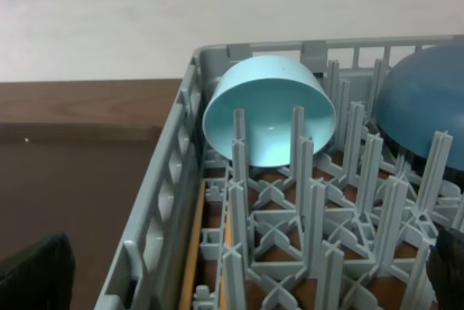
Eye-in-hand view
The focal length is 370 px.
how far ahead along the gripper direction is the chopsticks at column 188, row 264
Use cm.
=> Ignoring sideways offset, the chopsticks at column 188, row 264 is ahead of the fingertips along the gripper's pointing direction by 13.5 centimetres.
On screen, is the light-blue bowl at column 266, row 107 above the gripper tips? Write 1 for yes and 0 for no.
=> 1.
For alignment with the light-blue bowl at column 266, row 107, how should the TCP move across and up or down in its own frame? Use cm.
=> The alignment correction needed for the light-blue bowl at column 266, row 107 in the gripper frame is 1.8 centimetres to the right and 5.7 centimetres down.
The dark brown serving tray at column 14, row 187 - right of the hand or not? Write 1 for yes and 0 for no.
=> 0
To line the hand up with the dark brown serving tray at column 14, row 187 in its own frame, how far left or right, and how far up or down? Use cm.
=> To center the dark brown serving tray at column 14, row 187 on the tool axis, the gripper moves 24.8 centimetres to the left and 14.4 centimetres down.
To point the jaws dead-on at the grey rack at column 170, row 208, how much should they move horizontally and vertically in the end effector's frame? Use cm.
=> Aligning the claw with the grey rack at column 170, row 208 in gripper coordinates takes 5.4 centimetres to the left and 8.7 centimetres down.
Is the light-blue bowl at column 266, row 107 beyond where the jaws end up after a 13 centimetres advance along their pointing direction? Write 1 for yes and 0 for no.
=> 1
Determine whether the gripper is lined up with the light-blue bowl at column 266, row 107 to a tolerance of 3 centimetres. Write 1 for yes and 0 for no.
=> 0
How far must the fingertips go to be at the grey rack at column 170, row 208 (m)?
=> Measured at the fingertips, my distance to the grey rack at column 170, row 208 is 0.173 metres.
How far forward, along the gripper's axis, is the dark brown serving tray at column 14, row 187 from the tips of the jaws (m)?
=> Counting only the direction the gripper points, the dark brown serving tray at column 14, row 187 is ahead of the jaw tips by 0.250 metres.
